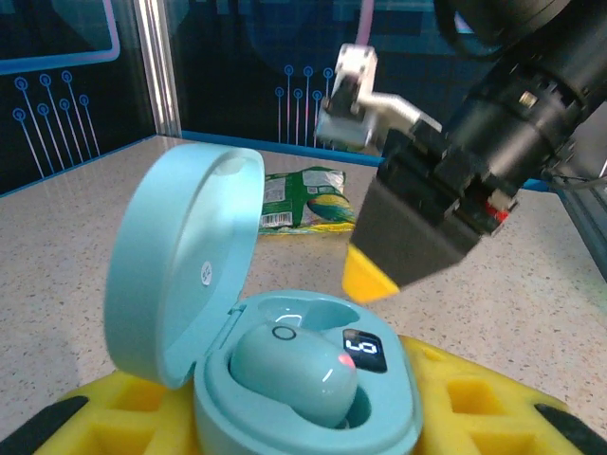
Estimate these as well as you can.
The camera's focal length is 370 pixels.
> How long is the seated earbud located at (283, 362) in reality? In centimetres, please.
Around 2 cm long.
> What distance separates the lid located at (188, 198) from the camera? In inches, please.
I'd estimate 2 in.
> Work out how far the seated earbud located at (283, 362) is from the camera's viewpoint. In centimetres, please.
It's roughly 6 cm from the lens.
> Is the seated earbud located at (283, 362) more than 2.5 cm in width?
no
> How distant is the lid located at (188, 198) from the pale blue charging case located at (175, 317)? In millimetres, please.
The distance is about 26 mm.
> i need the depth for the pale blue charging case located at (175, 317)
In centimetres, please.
Maybe 6 cm.
